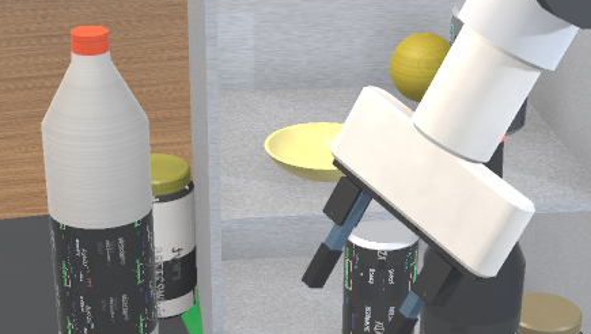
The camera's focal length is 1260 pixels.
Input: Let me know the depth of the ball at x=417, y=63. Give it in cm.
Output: 117.0
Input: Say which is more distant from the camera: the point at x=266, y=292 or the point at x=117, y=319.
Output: point at x=266, y=292
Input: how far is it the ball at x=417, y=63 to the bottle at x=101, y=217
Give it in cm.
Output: 33.4
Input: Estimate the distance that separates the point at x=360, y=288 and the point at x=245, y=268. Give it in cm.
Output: 22.3
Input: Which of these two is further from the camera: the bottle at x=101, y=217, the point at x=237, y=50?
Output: point at x=237, y=50
